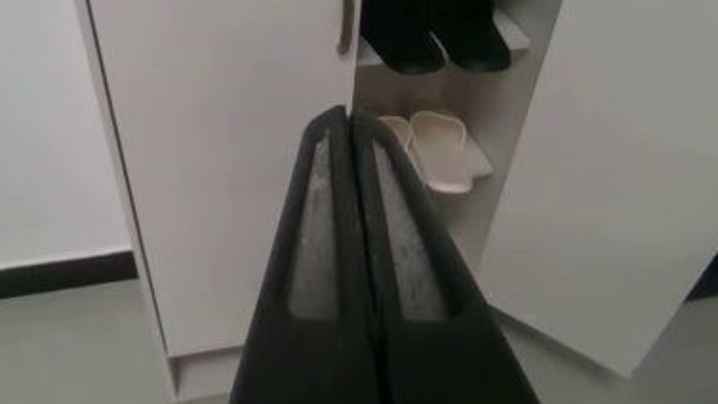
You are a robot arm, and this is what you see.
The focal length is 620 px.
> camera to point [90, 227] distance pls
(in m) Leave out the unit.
1.158
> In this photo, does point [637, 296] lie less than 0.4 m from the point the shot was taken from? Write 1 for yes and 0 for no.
0
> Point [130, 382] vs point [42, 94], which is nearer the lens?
point [42, 94]
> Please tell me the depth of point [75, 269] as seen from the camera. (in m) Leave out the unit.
1.207
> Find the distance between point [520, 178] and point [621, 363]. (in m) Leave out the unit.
0.342
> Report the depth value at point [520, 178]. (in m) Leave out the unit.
0.930
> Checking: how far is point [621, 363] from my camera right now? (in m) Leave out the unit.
1.022
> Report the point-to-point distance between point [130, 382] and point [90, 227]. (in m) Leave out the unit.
0.297
